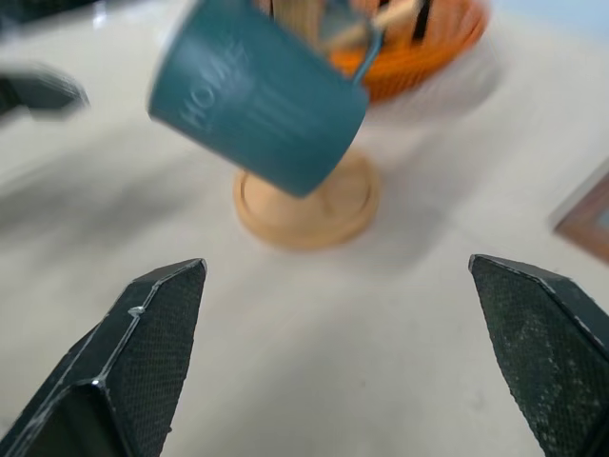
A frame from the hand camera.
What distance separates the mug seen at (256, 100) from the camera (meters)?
0.174 m, roughly.
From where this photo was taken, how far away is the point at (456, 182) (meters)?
Its depth is about 0.295 m.
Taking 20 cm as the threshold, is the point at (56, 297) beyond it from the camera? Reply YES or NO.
YES
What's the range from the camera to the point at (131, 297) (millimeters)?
71 mm.
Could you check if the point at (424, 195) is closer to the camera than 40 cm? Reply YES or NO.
YES
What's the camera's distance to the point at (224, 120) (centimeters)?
It's roughly 17.7 cm from the lens.
